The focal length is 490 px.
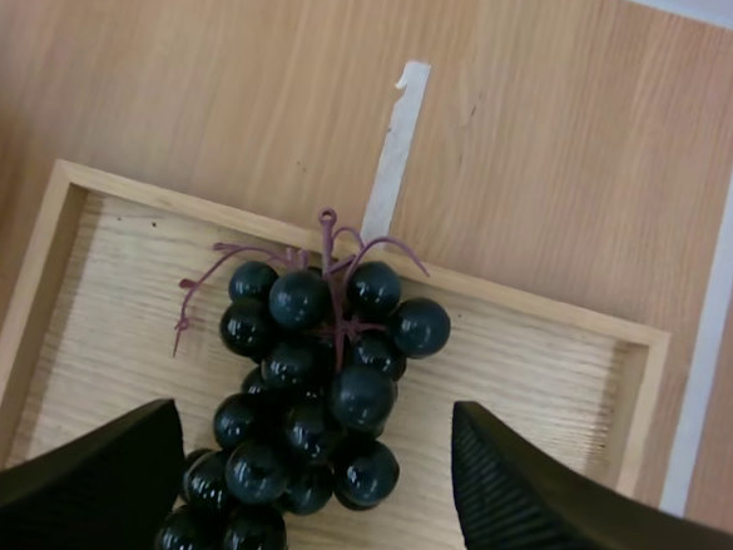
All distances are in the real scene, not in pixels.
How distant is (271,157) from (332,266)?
7.1cm

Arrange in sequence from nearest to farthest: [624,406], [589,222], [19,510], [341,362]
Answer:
[19,510]
[341,362]
[624,406]
[589,222]

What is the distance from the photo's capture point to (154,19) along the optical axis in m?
0.224

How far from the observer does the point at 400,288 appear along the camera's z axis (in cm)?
17.9

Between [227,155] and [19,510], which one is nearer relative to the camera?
[19,510]

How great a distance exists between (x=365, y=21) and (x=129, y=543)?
22.2cm

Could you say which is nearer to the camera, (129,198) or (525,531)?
(525,531)

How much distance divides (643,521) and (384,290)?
12.2 cm

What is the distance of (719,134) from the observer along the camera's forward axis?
0.229 m

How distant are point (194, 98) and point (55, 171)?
2.62 inches

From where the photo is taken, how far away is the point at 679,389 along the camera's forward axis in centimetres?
21.9

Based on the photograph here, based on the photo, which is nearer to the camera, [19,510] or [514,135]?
[19,510]

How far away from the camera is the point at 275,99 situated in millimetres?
224

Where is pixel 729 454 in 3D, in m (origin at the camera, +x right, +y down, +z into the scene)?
(0.168, 0.083, 0.218)

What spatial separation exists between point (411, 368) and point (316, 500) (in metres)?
0.067

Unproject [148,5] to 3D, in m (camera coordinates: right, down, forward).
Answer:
(-0.100, -0.123, 0.225)

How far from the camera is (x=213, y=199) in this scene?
0.721ft

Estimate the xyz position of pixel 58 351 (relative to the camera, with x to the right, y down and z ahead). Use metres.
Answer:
(-0.131, 0.032, 0.204)

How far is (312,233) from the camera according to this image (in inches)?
7.71

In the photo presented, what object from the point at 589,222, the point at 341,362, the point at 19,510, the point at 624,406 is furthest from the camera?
the point at 589,222

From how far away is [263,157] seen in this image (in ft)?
0.728

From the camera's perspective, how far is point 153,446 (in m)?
0.103

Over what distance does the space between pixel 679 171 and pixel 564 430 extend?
133mm
